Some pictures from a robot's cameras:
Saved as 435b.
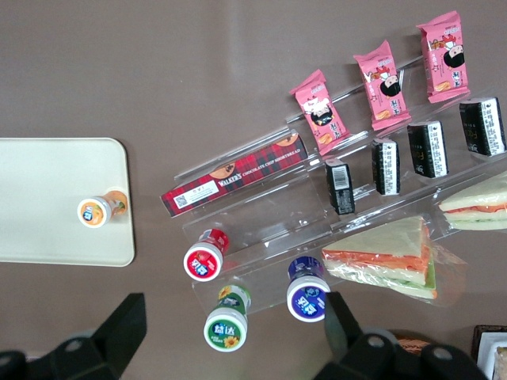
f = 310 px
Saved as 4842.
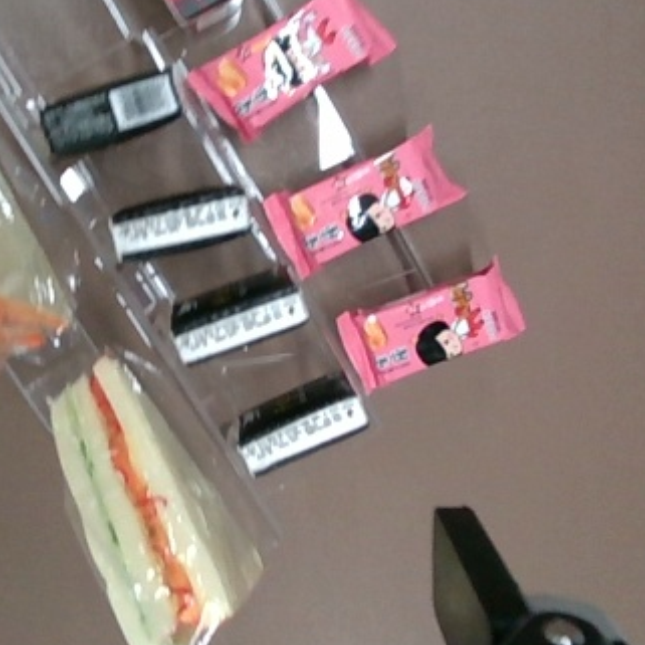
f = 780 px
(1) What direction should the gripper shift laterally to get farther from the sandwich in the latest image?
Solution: Right
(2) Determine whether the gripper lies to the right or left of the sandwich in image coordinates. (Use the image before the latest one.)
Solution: Left
